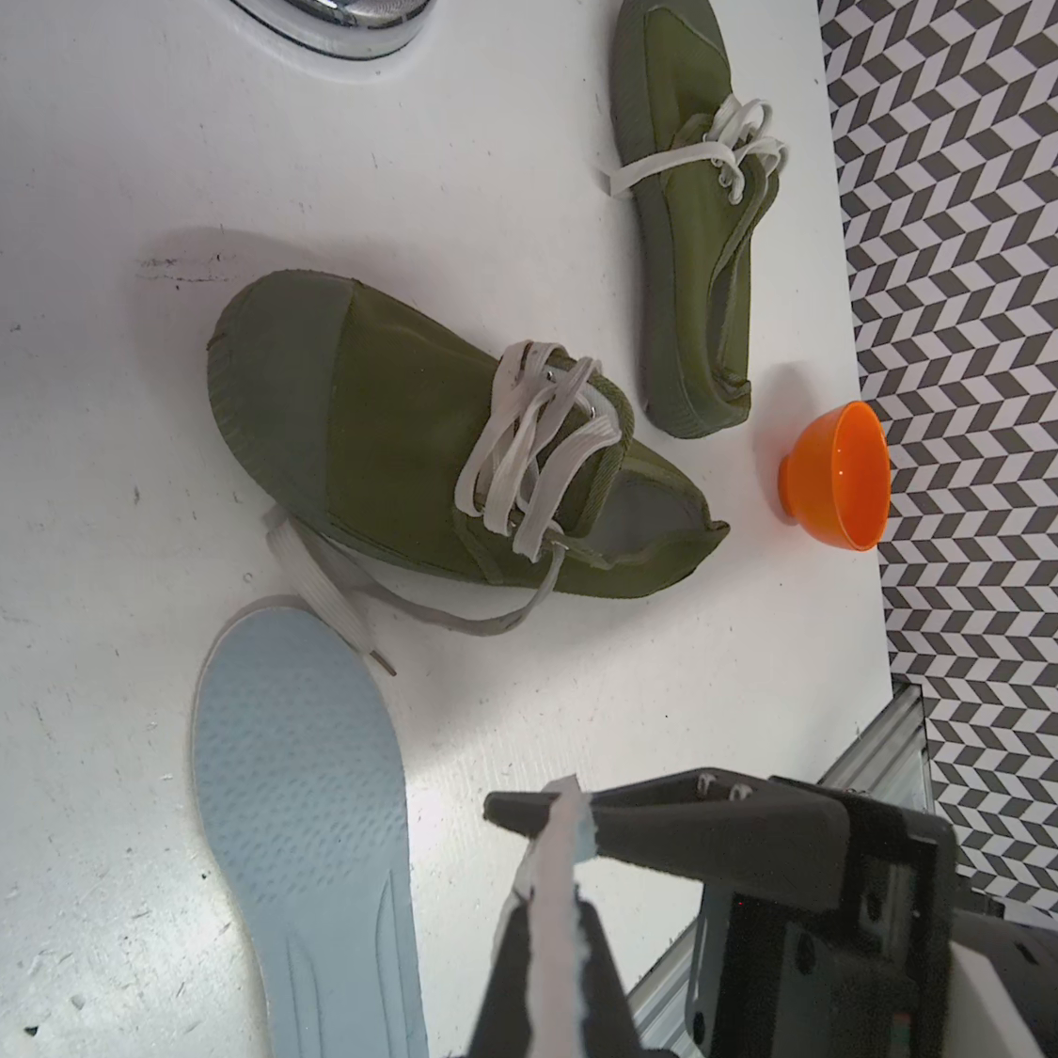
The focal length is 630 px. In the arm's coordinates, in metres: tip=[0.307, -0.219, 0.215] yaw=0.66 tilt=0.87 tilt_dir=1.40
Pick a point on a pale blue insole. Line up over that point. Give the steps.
Pale blue insole: at (557, 896)
Going straight down, the gripper lands at: (172, 724)
Error right in the picture ~ 0.000 m
Error up in the picture ~ 0.005 m (as if seen from straight overhead; perspective puts the point's pixel below the landing spot)
Picture right, in the arm's axes = (cos(yaw), sin(yaw)) = (cos(0.66), sin(0.66)) = (0.790, 0.613)
Picture up, in the arm's axes = (-sin(yaw), cos(yaw)) = (-0.613, 0.790)
Move = error right * picture right + error up * picture up = 0.000 * (0.790, 0.613) + 0.005 * (-0.613, 0.790) = (-0.003, 0.004) m
Target = tip + move = (0.307, -0.219) + (-0.003, 0.004) = (0.304, -0.215) m
Distance to move = sqrt((-0.003)**2 + 0.004**2) = 0.005 m
Already lined up (within 0.02 m)? 0.005 < 0.02, so yes
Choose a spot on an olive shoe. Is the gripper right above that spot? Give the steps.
Olive shoe: at (420, 450)
Going straight down, the gripper lands at: (172, 724)
Error right in the picture ~ 0.064 m
Error up in the picture ~ 0.095 m
Picture right, in the arm's axes = (cos(yaw), sin(yaw)) = (cos(0.66), sin(0.66)) = (0.790, 0.613)
Picture up, in the arm's axes = (-sin(yaw), cos(yaw)) = (-0.613, 0.790)
Move = error right * picture right + error up * picture up = 0.064 * (0.790, 0.613) + 0.095 * (-0.613, 0.790) = (-0.008, 0.114) m
Target = tip + move = (0.307, -0.219) + (-0.008, 0.114) = (0.299, -0.105) m
Distance to move = sqrt((-0.008)**2 + 0.114**2) = 0.114 m
Lined up (within 0.02 m)? 0.114 >= 0.02, so no
